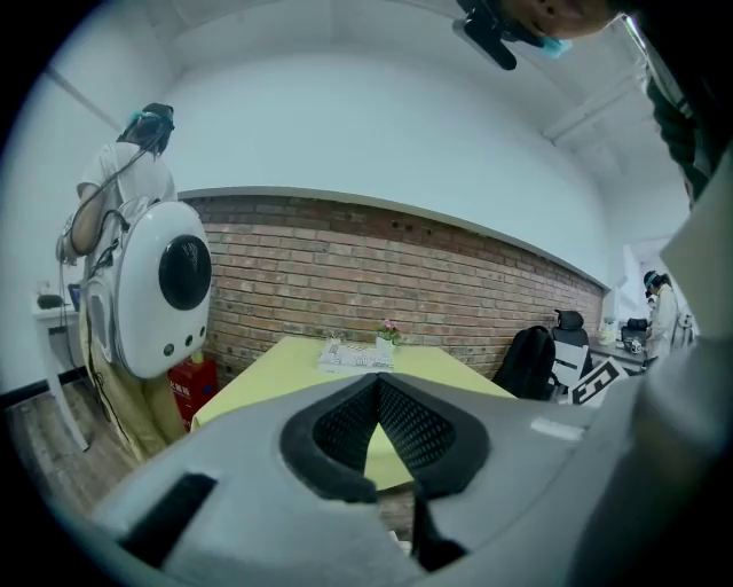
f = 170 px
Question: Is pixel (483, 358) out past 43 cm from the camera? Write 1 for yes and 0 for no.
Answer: 1

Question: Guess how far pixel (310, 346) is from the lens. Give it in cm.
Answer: 70.5

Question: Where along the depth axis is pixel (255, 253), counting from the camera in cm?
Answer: 78.1

